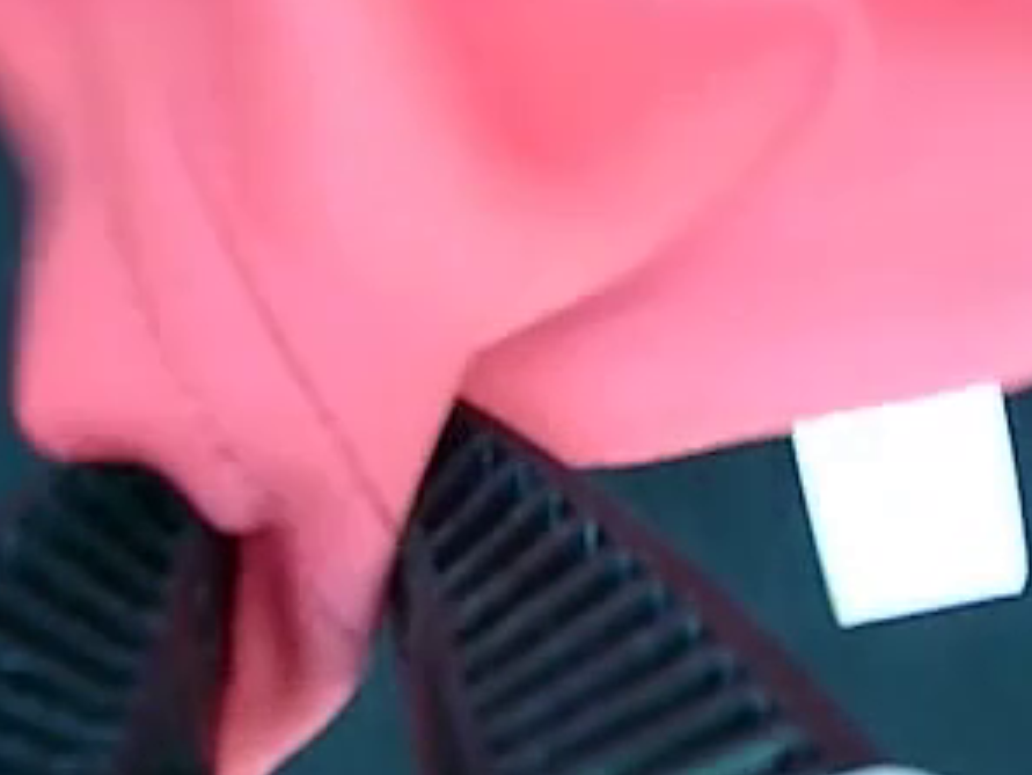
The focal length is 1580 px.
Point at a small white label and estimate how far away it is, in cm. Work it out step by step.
Pixel: (912, 505)
Edges: (811, 528), (1019, 488)
Size in the image = sqrt((1019 - 811)**2 + (528 - 488)**2) = 212 px
Actual size ~ 2.4 cm
Depth = focal length * actual size / size in the image = 1580 * 2.4 / 212 = 17.9 cm
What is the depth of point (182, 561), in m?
0.105
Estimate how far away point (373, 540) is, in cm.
11.9
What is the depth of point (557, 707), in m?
0.092
